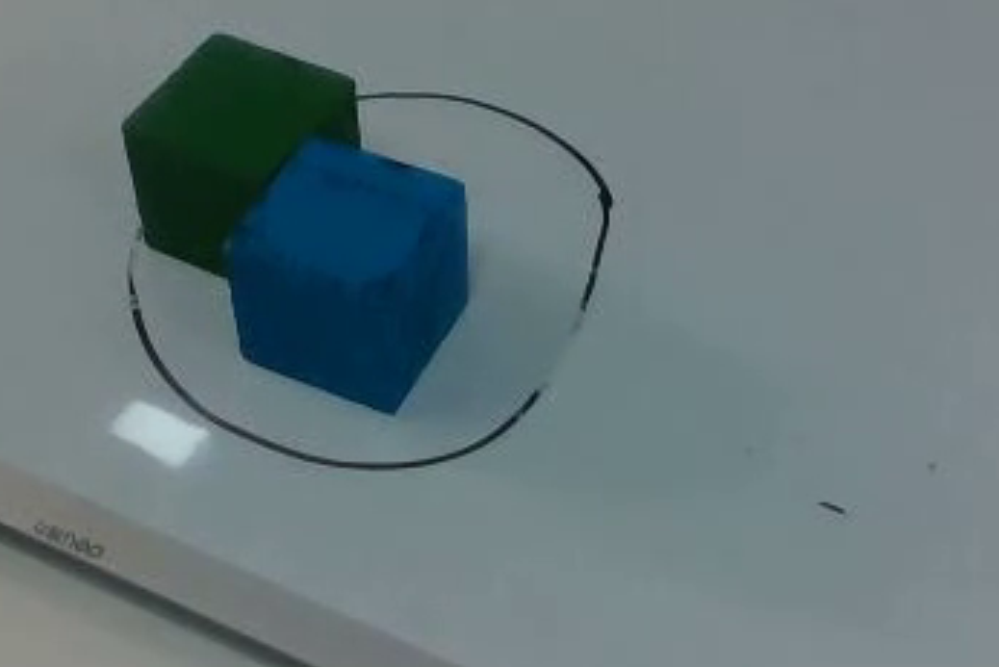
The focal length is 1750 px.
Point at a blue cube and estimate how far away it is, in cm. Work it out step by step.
Position in the image: (350, 255)
Opposite edges: (308, 382), (388, 159)
Size in the image = √((388 - 308)² + (382 - 159)²) = 237 px
Actual size ≈ 6.6 cm
Distance = focal length · actual size / size in the image = 1750 · 6.6 / 237 = 48.7 cm
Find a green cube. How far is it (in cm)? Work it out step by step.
Position in the image: (209, 140)
Opposite edges: (143, 227), (310, 63)
Size in the image = √((310 - 143)² + (227 - 63)²) = 234 px
Actual size ≈ 7.0 cm
Distance = focal length · actual size / size in the image = 1750 · 7.0 / 234 = 52.4 cm
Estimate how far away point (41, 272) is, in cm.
54.3
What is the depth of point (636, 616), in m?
0.450
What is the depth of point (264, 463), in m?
0.488
